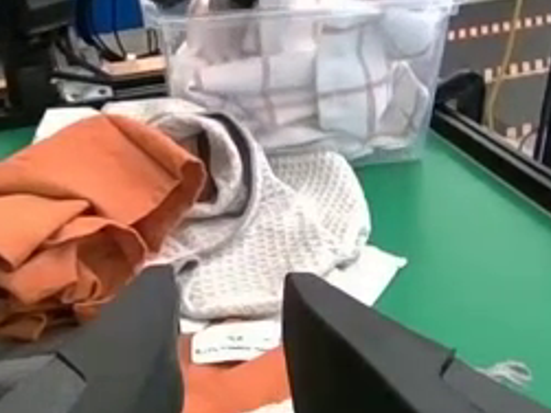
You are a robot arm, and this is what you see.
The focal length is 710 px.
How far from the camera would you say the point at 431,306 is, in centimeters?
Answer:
46.5
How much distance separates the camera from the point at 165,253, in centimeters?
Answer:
45.6
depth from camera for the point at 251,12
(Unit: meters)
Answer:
0.527
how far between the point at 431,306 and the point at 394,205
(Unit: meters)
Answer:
0.127
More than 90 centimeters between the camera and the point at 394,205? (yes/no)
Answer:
No
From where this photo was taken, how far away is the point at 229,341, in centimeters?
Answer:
40.7
